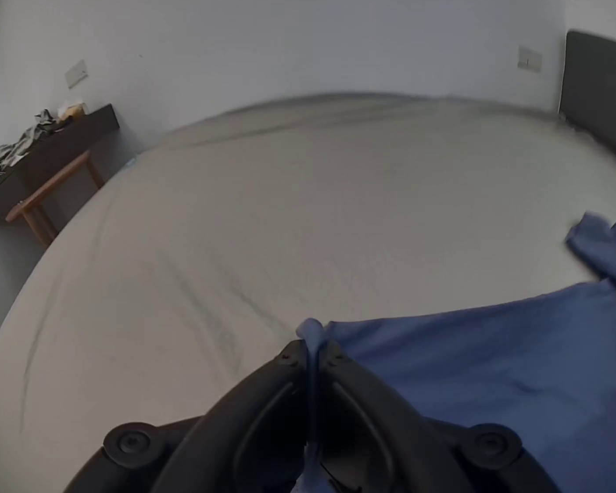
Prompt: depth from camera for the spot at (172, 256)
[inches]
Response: The camera is 13.0 inches from the spot at (172, 256).

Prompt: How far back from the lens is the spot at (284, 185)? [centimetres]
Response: Depth: 42.6 centimetres.

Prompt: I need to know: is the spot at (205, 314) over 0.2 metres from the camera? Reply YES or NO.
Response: YES

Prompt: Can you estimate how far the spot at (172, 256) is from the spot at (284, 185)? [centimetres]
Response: The distance is about 22.1 centimetres.

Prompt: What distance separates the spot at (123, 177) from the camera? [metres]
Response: About 0.631 metres.

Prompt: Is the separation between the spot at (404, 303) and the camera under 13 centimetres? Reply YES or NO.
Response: NO

